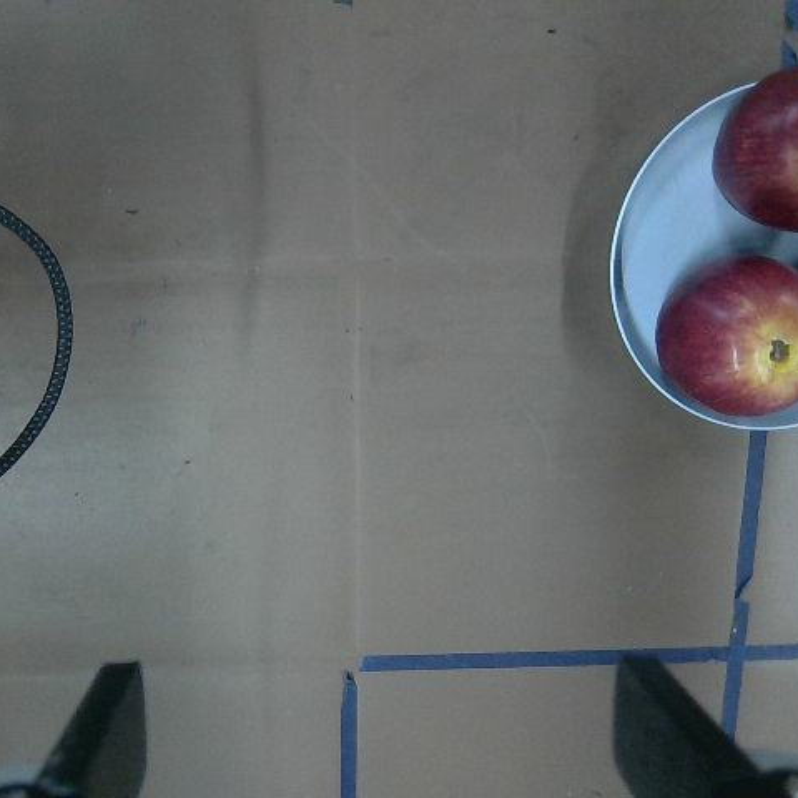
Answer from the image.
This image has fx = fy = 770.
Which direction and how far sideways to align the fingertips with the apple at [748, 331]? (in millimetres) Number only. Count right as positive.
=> +190
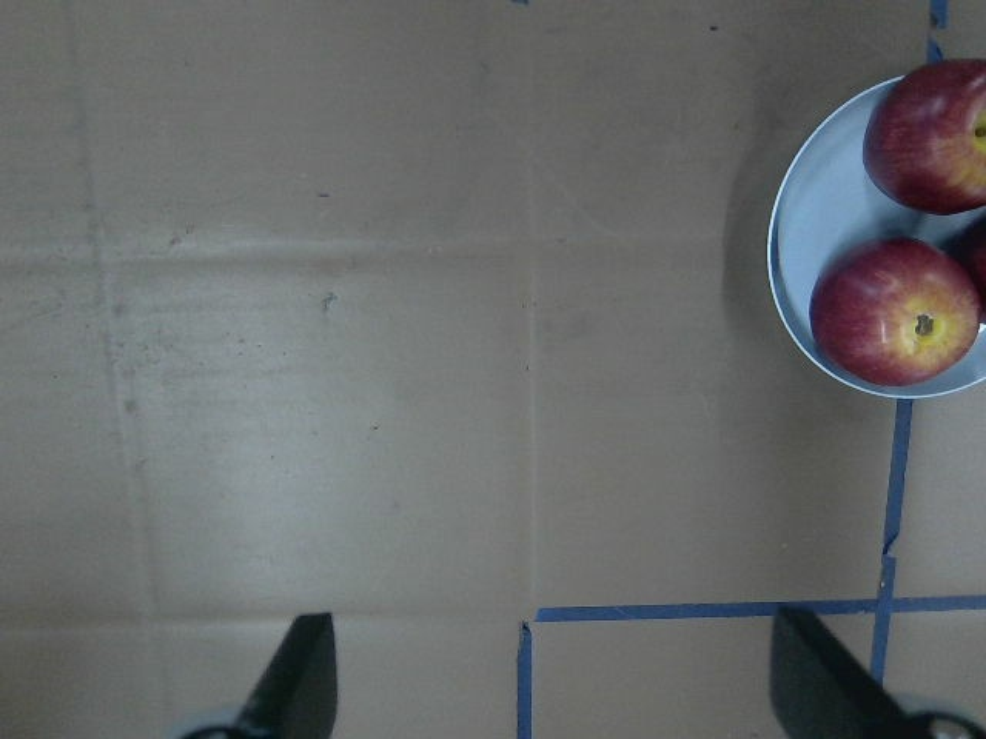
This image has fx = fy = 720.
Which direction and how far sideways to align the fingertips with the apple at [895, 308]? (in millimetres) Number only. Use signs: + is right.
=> +190
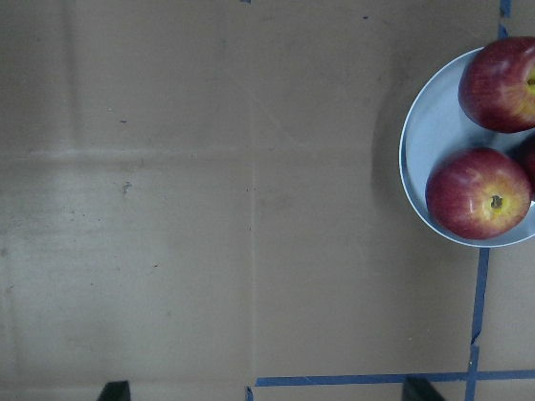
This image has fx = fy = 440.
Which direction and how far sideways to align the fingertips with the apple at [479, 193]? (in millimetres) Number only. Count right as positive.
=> +190
